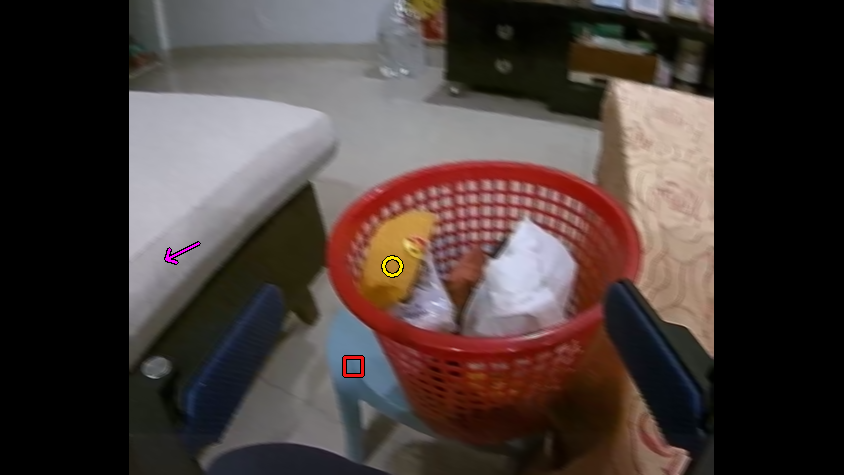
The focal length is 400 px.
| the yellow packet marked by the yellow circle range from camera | 262 mm |
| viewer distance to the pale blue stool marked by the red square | 395 mm |
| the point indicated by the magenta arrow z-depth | 333 mm |
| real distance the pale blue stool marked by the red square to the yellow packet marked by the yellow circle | 183 mm |
